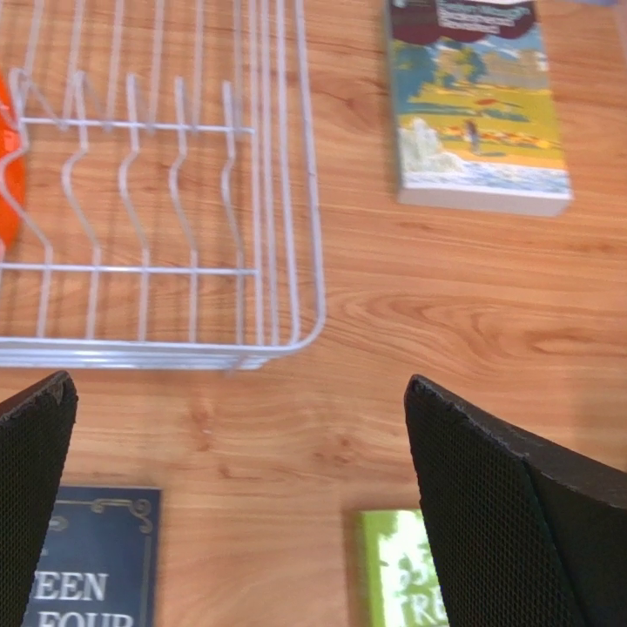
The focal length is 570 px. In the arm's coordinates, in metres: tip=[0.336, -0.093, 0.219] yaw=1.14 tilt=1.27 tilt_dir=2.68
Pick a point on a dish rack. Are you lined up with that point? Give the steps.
Dish rack: at (158, 271)
Spot straight below the gripper: (205, 483)
Offset right in the image ≈ -0.036 m
Offset up in the image ≈ 0.131 m
Image right, in the arm's axes = (cos(yaw), sin(yaw)) = (cos(1.14), sin(1.14)) = (0.418, 0.909)
Image up, in the arm's axes = (-sin(yaw), cos(yaw)) = (-0.909, 0.418)
Move = offset right · image right + offset up · image up = -0.036 · (0.418, 0.909) + 0.131 · (-0.909, 0.418) = (-0.134, 0.022) m
Target = tip + move = (0.336, -0.093) + (-0.134, 0.022) = (0.202, -0.071) m
Length of the move = √((-0.134)² + 0.022²) = 0.136 m
Lined up (within 0.02 m)? 0.136 ≥ 0.02, so no
